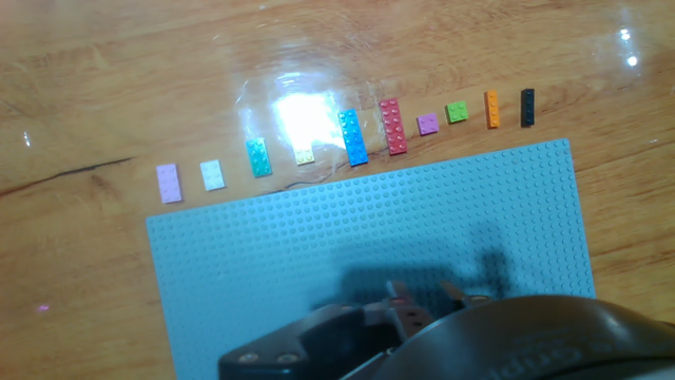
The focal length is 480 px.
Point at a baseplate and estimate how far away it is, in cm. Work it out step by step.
Pixel: (469, 221)
Edge pixels: (162, 301), (581, 221)
Apparent size = √((581 − 162)² + (301 − 221)²) = 427 px
Real size ≈ 38.2 cm
Depth = focal length × real size ÷ apparent size = 480 × 38.2 ÷ 427 = 42.9 cm
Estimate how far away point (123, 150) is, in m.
0.42
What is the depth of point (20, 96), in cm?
41.5
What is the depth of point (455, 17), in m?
0.43
